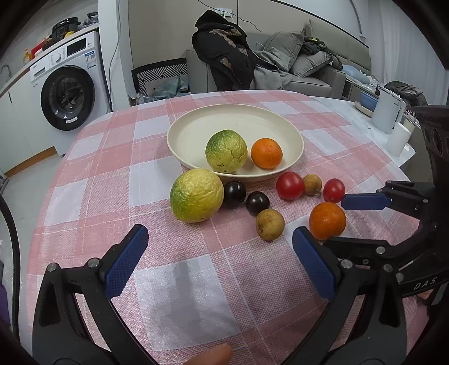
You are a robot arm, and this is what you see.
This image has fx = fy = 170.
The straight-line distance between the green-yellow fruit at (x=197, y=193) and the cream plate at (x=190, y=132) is 15.8 cm.
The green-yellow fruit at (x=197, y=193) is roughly 4.6 cm across.
